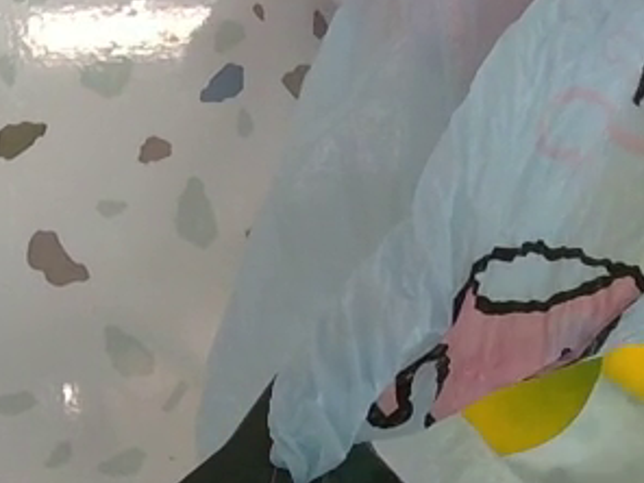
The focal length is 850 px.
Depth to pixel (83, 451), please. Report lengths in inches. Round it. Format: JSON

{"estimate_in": 10}

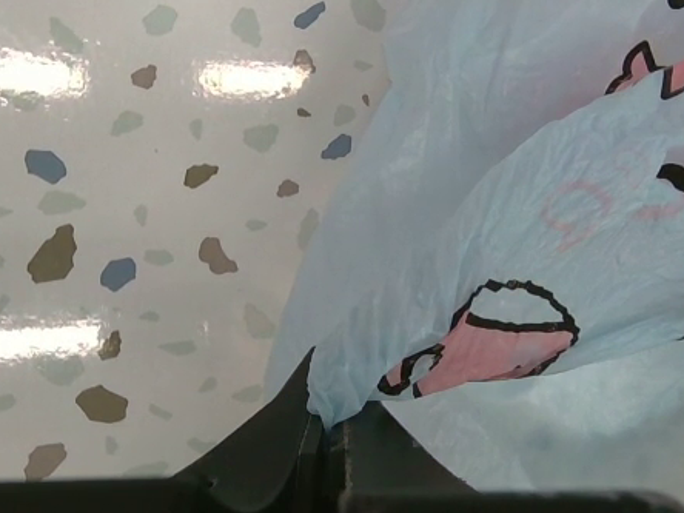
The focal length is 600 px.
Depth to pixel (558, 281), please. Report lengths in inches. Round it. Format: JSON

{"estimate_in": 5}

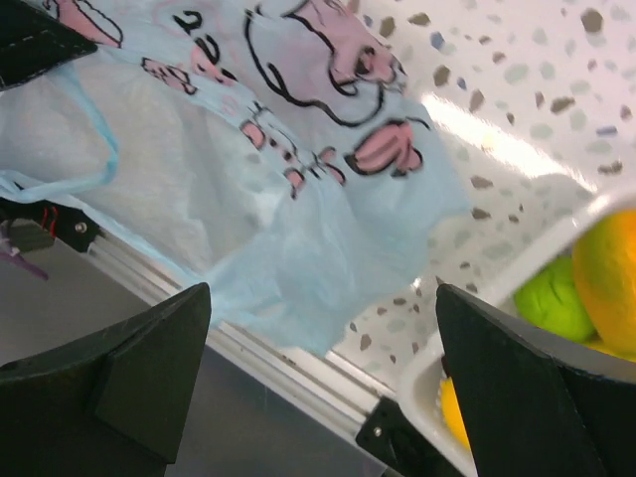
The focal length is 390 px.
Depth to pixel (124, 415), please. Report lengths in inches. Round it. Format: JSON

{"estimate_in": 3}

